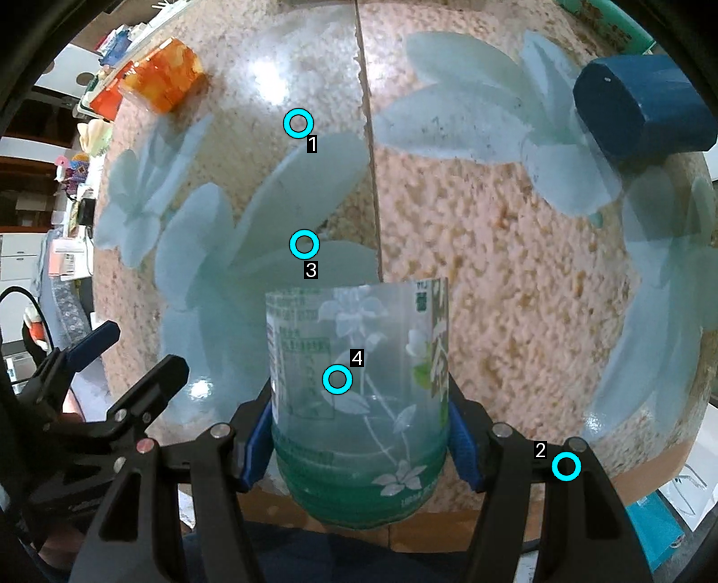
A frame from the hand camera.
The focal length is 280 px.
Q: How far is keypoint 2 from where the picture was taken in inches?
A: roughly 2.1 in
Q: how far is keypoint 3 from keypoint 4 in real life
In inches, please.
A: roughly 3.6 in
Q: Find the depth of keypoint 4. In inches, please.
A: roughly 2.8 in
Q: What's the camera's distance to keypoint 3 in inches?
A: roughly 5.5 in
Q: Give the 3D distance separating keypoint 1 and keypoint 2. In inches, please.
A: roughly 7.9 in
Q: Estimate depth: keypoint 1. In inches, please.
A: roughly 5.3 in
